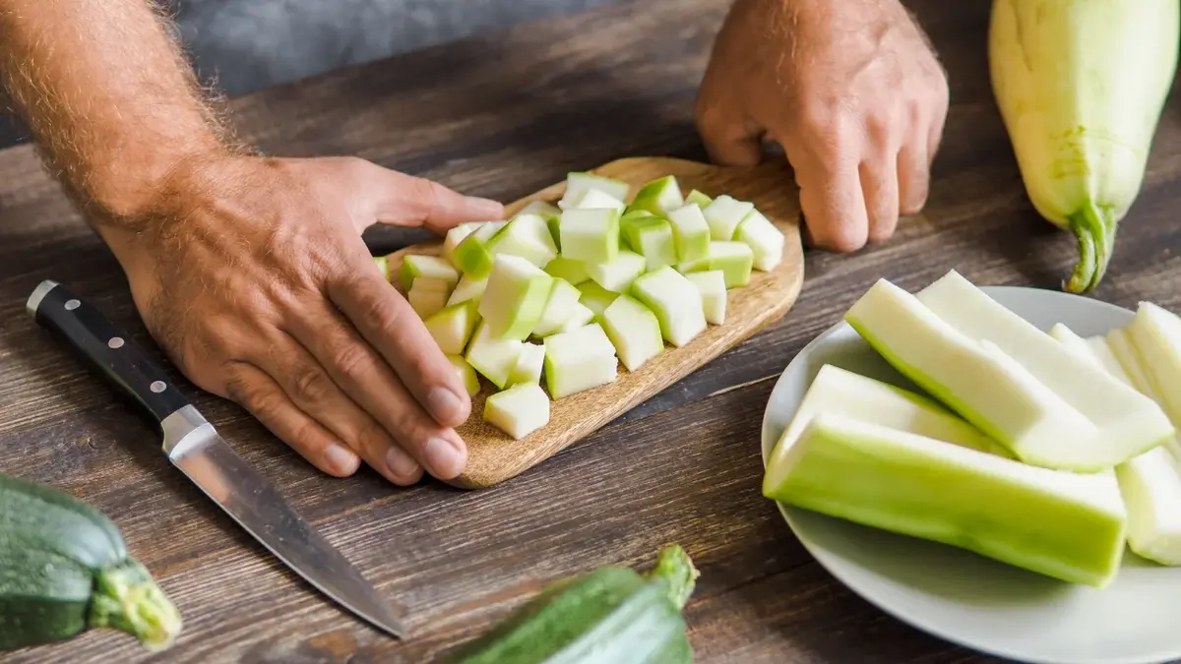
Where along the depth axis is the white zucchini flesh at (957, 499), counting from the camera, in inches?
24.7

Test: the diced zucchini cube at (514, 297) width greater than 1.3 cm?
Yes.

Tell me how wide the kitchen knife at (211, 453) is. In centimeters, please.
2.0

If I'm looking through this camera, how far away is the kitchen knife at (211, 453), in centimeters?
70.7

